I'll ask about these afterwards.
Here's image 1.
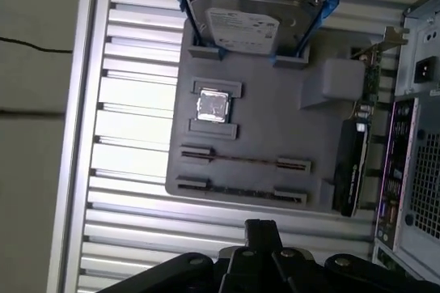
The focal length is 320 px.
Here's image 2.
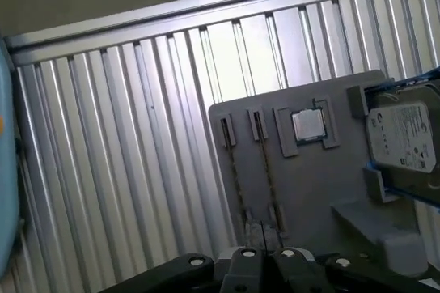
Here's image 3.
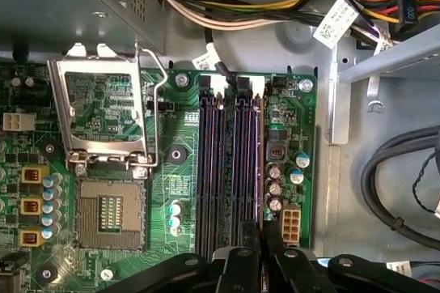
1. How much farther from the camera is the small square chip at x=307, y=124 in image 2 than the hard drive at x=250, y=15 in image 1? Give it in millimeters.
103 millimetres
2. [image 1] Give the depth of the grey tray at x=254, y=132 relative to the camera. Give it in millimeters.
~366 millimetres
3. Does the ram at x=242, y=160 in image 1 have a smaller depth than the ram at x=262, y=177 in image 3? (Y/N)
N
